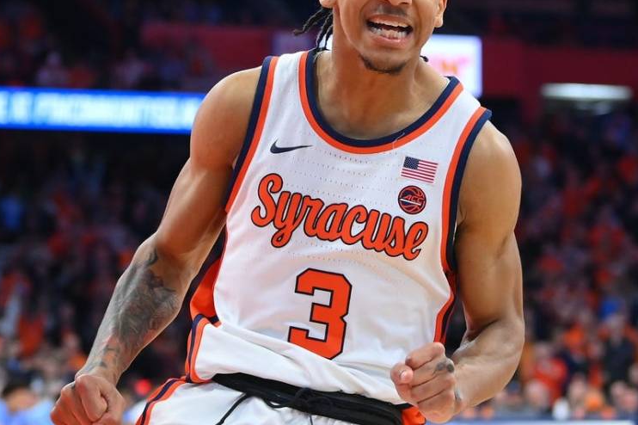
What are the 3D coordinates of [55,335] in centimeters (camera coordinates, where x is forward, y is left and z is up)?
(1400, 284, -132)

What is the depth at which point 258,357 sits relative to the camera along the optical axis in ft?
9.54

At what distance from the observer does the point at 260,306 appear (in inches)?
117

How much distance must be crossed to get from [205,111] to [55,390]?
7.21m

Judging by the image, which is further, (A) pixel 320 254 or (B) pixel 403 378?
(A) pixel 320 254

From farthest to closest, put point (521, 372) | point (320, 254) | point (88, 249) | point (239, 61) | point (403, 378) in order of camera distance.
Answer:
point (239, 61) → point (88, 249) → point (521, 372) → point (320, 254) → point (403, 378)

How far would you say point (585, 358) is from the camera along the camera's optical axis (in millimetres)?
13140

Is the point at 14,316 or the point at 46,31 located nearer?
the point at 14,316

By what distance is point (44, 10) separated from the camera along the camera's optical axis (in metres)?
18.1

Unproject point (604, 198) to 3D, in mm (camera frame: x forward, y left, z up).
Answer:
(18353, -4115, 203)

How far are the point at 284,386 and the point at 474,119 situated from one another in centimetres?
79

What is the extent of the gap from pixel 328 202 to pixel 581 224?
15.2 meters

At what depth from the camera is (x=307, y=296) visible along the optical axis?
293cm

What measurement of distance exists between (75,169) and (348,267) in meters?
15.0

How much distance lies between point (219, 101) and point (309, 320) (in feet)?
1.93

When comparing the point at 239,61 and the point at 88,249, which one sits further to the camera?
the point at 239,61

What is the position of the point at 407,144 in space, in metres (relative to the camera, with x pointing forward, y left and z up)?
(3.04, -0.21, 0.16)

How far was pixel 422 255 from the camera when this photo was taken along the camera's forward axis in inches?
117

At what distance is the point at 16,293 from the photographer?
14.2 m

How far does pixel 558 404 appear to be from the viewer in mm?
10885

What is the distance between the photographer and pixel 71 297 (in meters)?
14.8

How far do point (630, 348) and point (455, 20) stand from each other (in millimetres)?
8681

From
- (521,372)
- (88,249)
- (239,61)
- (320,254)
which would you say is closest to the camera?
(320,254)
